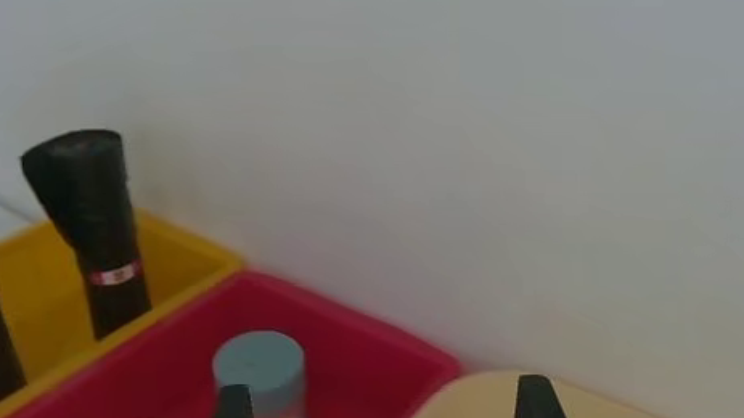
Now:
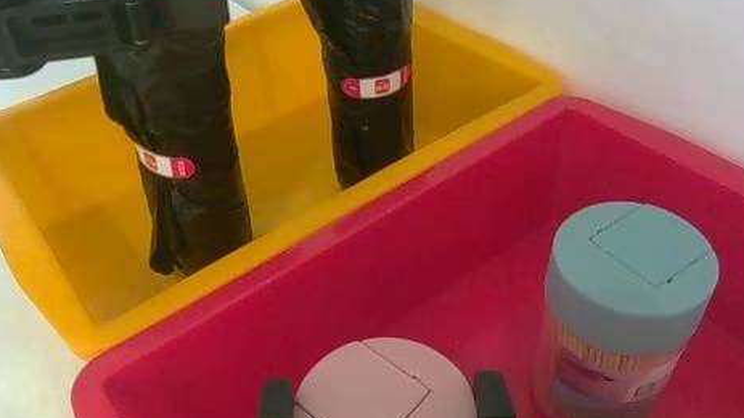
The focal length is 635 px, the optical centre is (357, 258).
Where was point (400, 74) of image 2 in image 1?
[132, 267]
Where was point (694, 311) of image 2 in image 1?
[290, 382]
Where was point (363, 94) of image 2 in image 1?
[106, 282]
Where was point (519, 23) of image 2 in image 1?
[214, 225]
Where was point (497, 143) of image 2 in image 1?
[195, 305]
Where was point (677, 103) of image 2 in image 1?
[305, 269]
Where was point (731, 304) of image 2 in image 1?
[353, 387]
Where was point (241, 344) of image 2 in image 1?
out of view
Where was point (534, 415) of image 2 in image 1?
out of view
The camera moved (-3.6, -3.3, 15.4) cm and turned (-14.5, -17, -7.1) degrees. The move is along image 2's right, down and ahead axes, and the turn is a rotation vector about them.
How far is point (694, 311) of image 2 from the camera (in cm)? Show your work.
Same point in image 1: (290, 382)
Lens distortion: small
With the camera's turn undone = (290, 382) rotated by (14.5, 17, 7.1) degrees = (475, 222)
Disparity in x = 475 - 694 = -219 px
Pixels from centre = 475 - 357 = 118 px
Depth = (focal length * move right - pixels from centre * move ahead) / disparity = (635 * (-3.6) - 118 * 15.4) / (-219) = (-2286 - 1817.2) / (-219) = -4103.2 / (-219) = 18.7 cm
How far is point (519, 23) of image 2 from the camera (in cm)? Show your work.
Same point in image 1: (214, 225)
Lens distortion: small
With the camera's turn undone = (214, 225) rotated by (14.5, 17, 7.1) degrees = (419, 53)
Disparity in x = 419 - 519 = -100 px
Pixels from centre = 419 - 357 = 62 px
Depth = (focal length * move right - pixels from centre * move ahead) / disparity = (635 * (-3.6) - 62 * 15.4) / (-100) = (-2286 - 954.8) / (-100) = -3240.8 / (-100) = 32.4 cm
